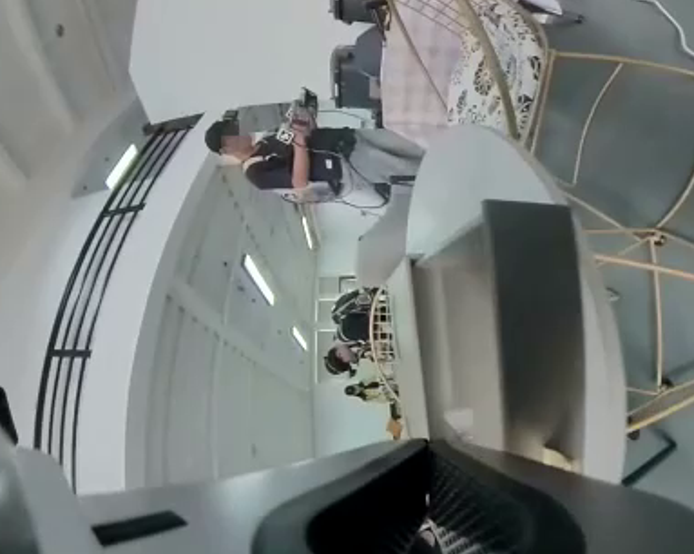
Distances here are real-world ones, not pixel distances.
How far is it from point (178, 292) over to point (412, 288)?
288 centimeters.
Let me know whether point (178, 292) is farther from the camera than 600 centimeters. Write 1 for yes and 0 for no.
0
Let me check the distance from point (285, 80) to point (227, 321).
289 centimeters.
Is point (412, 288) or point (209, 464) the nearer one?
Point (412, 288).
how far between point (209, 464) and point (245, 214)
334 centimeters.
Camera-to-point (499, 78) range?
27 centimeters.
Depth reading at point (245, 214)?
432 centimeters.
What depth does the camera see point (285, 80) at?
303 centimeters.
